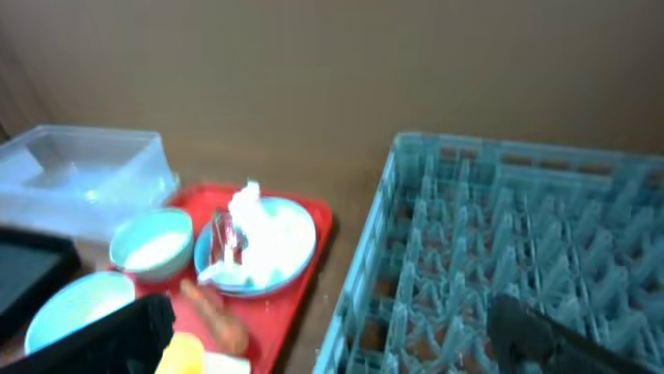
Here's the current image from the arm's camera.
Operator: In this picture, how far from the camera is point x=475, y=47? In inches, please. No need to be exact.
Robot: Along the camera's viewing axis, point x=475, y=47 is 20 inches out.
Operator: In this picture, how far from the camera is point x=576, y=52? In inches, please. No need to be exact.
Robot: Along the camera's viewing axis, point x=576, y=52 is 19 inches out.
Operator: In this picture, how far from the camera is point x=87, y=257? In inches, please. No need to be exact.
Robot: Along the camera's viewing axis, point x=87, y=257 is 21 inches out.
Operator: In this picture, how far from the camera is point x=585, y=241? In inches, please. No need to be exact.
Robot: Along the camera's viewing axis, point x=585, y=241 is 18 inches out.
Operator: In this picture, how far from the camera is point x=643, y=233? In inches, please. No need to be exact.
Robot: Along the camera's viewing axis, point x=643, y=233 is 17 inches out.
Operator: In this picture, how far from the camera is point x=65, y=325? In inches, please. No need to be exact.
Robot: Along the camera's viewing axis, point x=65, y=325 is 17 inches out.
